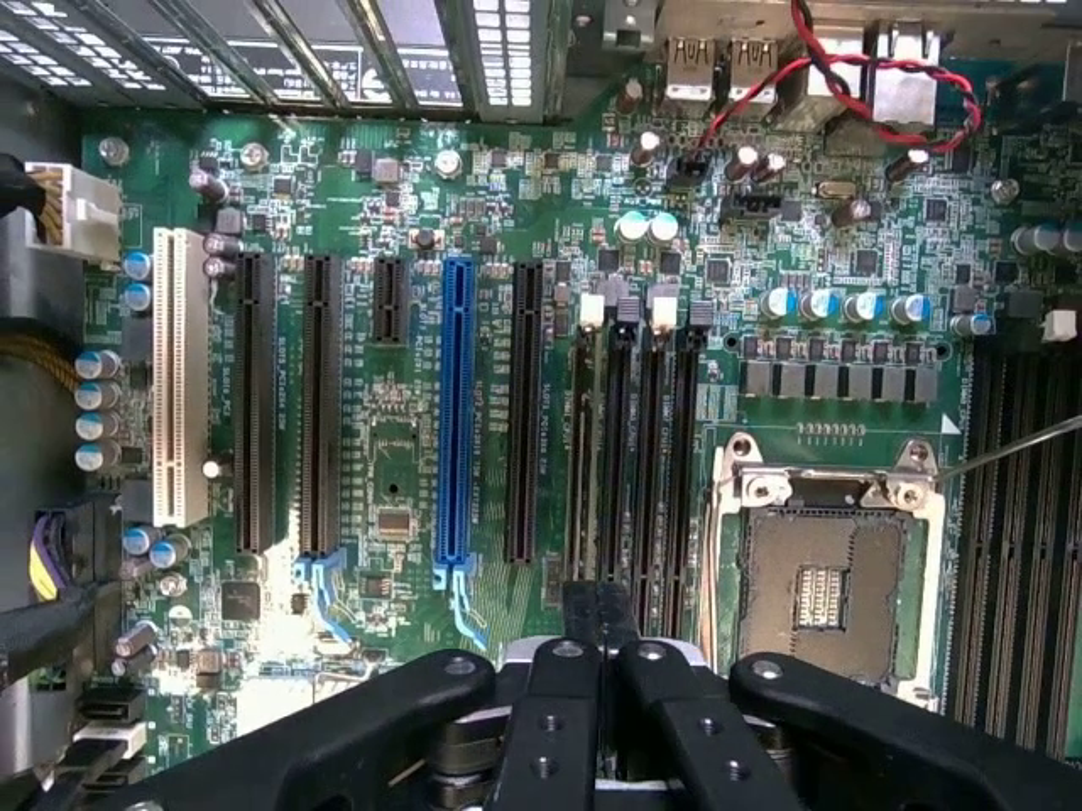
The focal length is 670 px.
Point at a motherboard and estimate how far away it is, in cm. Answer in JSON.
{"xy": [448, 372], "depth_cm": 19.6}
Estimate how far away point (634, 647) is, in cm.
11.4
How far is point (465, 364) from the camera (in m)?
0.195
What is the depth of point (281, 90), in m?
0.185
